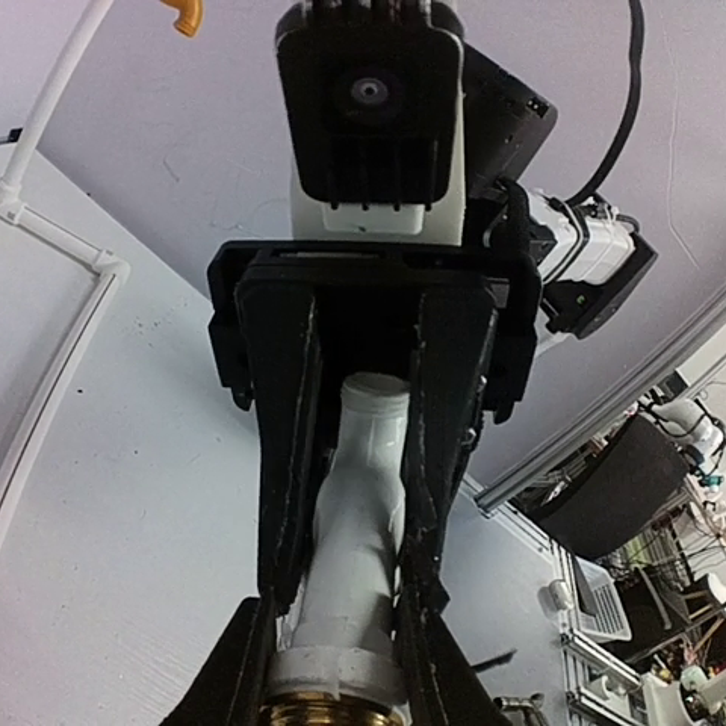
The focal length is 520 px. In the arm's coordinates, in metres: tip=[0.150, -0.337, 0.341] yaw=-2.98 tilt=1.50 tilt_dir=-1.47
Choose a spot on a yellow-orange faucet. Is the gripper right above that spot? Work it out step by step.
Yellow-orange faucet: pixel (183, 26)
Going straight down, the gripper lands at: (342, 614)
Gap right in the image ≈ -0.186 m
Gap up in the image ≈ 0.373 m
Image right, in the arm's axes = (cos(yaw), sin(yaw)) = (cos(-2.98), sin(-2.98)) = (-0.987, -0.161)
Image up, in the arm's axes = (-sin(yaw), cos(yaw)) = (0.161, -0.987)
Move = gap right × image right + gap up × image up = -0.186 × (-0.987, -0.161) + 0.373 × (0.161, -0.987) = (0.244, -0.338) m
New position = tip + move = (0.150, -0.337) + (0.244, -0.338) = (0.394, -0.675) m
Distance to move = √(0.244² + (-0.338)²) = 0.417 m
Lined up (within 0.02 m)? 0.417 ≥ 0.02, so no
